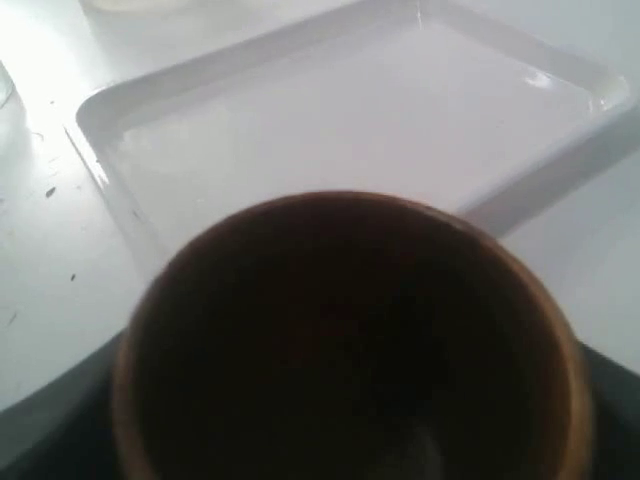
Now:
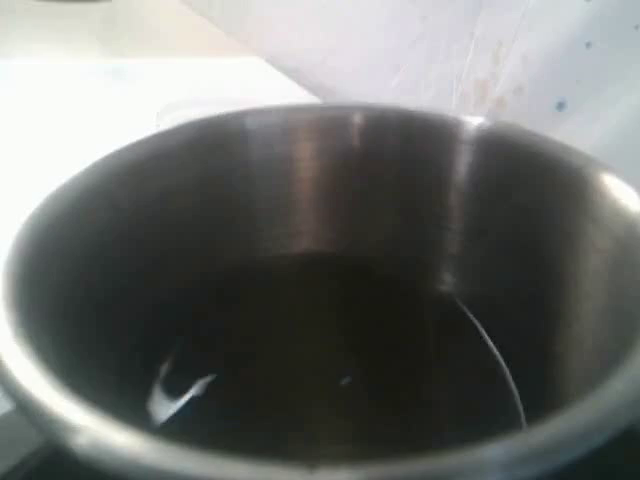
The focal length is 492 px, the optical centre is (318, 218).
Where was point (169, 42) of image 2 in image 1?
out of view
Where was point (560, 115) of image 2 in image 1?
out of view
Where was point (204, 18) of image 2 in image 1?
out of view
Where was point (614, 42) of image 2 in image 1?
out of view
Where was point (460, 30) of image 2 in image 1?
out of view
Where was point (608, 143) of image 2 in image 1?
out of view
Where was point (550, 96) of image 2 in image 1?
out of view
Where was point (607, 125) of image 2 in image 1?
out of view
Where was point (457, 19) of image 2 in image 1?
out of view
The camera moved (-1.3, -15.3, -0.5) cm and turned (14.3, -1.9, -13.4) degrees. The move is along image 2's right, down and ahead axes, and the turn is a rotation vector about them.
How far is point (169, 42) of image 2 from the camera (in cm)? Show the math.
Match in image 1: out of view, so can't triangulate
Depth: about 102.3 cm
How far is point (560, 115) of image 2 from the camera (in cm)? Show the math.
Match in image 1: out of view, so can't triangulate
Depth: about 54.9 cm
